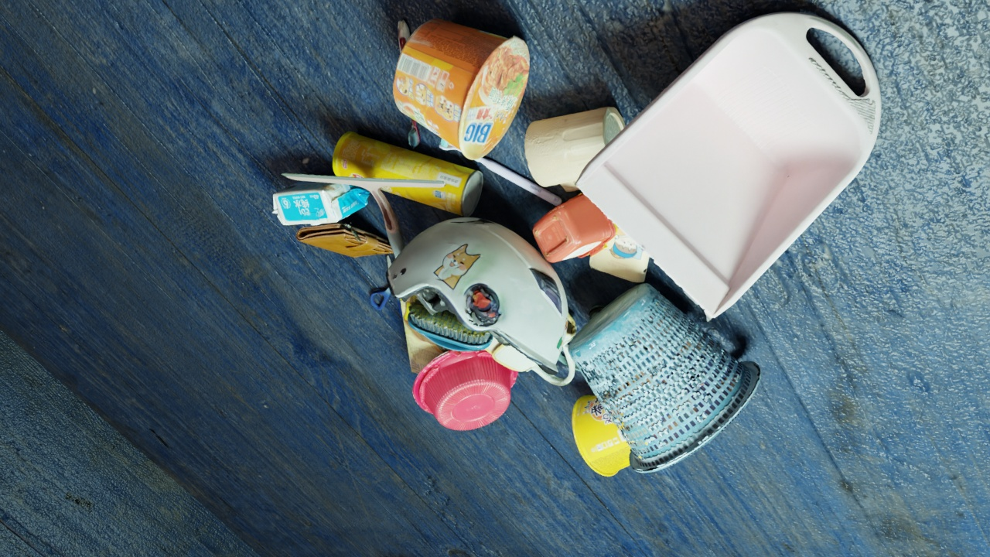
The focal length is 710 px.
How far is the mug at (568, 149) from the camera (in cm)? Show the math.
Edges: (527, 128), (623, 128)
Physical size ≈ 12.0 cm
Size in the image = 623 - 527 = 96 px
Depth = focal length · physical size / size in the image = 710 · 12.0 / 96 = 88.8 cm
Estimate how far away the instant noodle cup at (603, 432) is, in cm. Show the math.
Edges: (574, 403), (618, 471)
Physical size ≈ 13.3 cm
Size in the image = √((618 - 574)² + (471 - 403)²) = 81 px
Depth = focal length · physical size / size in the image = 710 · 13.3 / 81 = 116.6 cm
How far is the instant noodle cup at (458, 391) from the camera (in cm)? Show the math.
Edges: (413, 385), (513, 385)
Physical size ≈ 17.5 cm
Size in the image = 513 - 413 = 100 px
Depth = focal length · physical size / size in the image = 710 · 17.5 / 100 = 124.2 cm
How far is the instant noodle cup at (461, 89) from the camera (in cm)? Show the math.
Edges: (466, 26), (466, 158)
Physical size ≈ 15.8 cm
Size in the image = 158 - 26 = 132 px
Depth = focal length · physical size / size in the image = 710 · 15.8 / 132 = 85.0 cm
